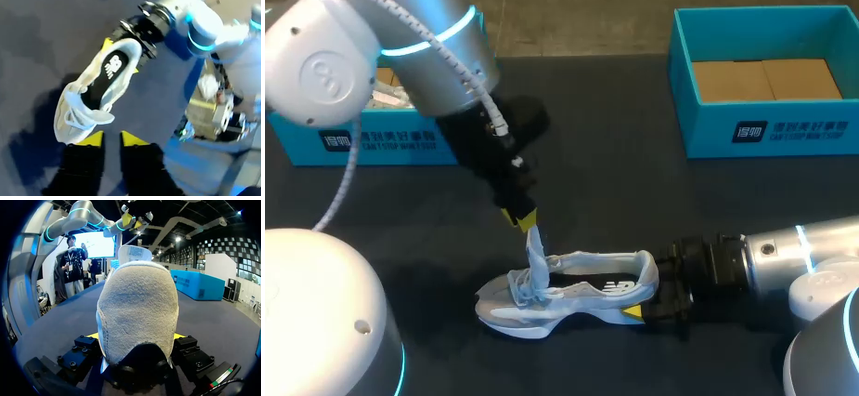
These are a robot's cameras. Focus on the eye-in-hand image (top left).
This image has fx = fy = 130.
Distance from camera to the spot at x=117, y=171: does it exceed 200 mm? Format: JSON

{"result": true}

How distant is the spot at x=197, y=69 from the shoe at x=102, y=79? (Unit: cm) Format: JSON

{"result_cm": 45.4}

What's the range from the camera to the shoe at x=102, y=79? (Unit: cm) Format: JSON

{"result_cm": 31.3}

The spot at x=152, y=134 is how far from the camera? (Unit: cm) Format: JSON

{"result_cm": 42.6}

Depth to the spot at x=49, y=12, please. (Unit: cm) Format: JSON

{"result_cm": 26.4}

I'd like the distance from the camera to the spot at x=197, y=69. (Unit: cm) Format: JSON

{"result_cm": 54.4}

